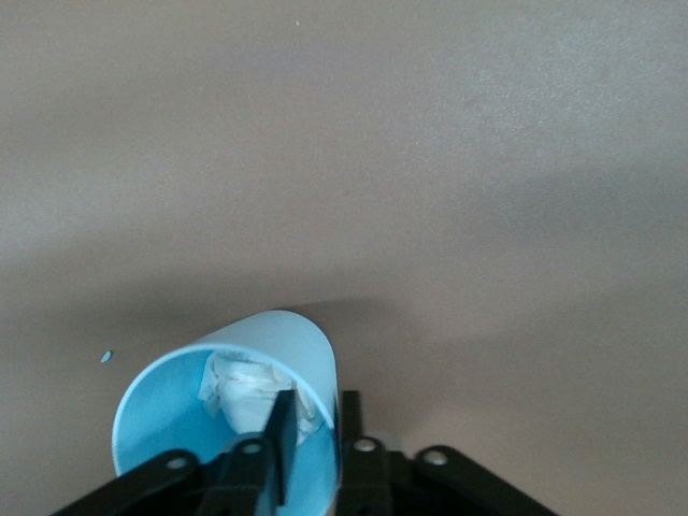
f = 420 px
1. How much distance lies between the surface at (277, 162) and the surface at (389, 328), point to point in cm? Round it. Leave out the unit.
10
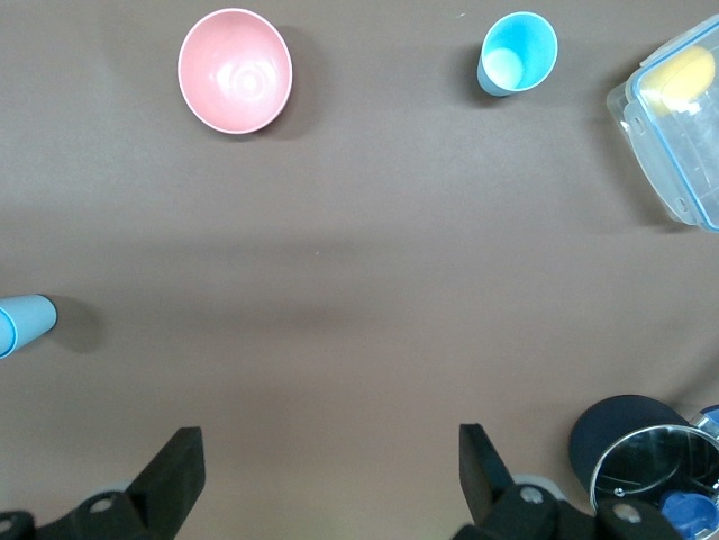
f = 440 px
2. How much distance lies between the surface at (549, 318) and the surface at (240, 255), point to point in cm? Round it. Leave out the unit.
42
